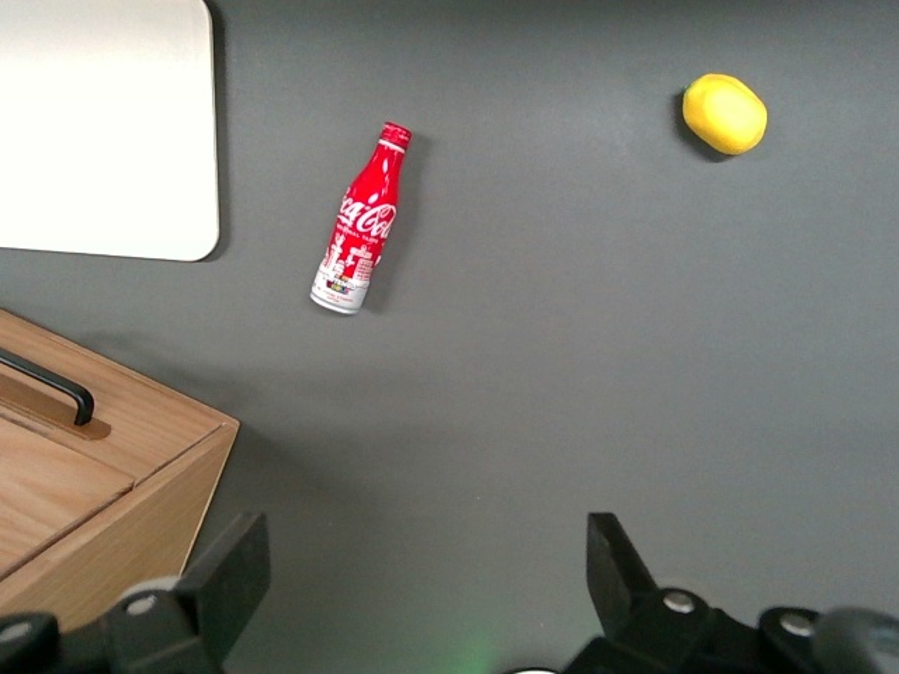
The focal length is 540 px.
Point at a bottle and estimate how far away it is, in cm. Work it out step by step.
Pixel: (367, 214)
Edge pixels: (333, 309), (397, 126)
Apparent size = sqrt((397 - 333)**2 + (309 - 126)**2) = 194 px
Physical size ~ 18.6 cm
Distance = focal length * physical size / apparent size = 540 * 18.6 / 194 = 51.8 cm
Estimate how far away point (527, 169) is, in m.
0.540
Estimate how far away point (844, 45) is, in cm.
49.7
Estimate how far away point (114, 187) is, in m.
0.571
